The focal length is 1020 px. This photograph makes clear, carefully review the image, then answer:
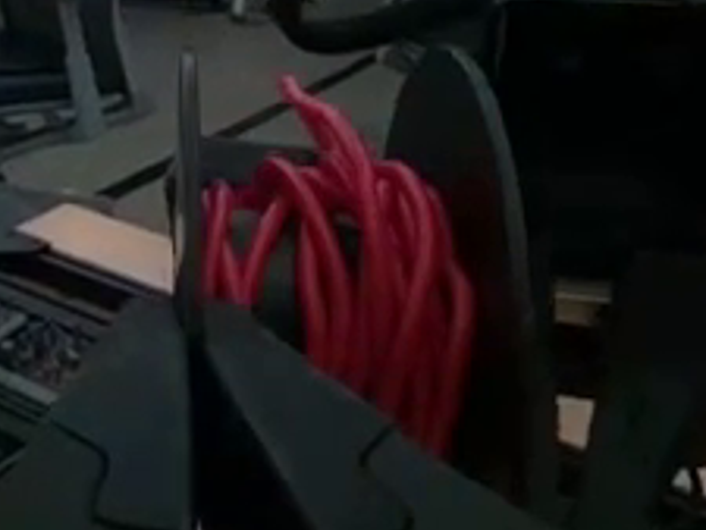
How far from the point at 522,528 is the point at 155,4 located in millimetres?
4381

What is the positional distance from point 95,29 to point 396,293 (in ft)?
6.325

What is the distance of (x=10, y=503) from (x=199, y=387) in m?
0.027

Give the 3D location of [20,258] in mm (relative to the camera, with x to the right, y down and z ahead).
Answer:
(-233, -3, 689)

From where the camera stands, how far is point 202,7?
4384mm

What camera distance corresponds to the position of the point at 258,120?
3.407 m

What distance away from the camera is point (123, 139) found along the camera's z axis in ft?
10.202

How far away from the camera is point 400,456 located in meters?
0.075

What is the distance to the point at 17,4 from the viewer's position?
208.8cm

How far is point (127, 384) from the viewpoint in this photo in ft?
0.270

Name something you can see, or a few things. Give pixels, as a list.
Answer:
- small coil [340,280]

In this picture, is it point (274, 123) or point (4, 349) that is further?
point (274, 123)

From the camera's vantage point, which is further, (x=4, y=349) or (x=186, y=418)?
(x=4, y=349)

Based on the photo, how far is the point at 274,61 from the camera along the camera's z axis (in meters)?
4.047

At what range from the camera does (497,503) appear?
7.0cm

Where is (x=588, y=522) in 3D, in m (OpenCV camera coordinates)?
(0.039, 0.044, 0.195)
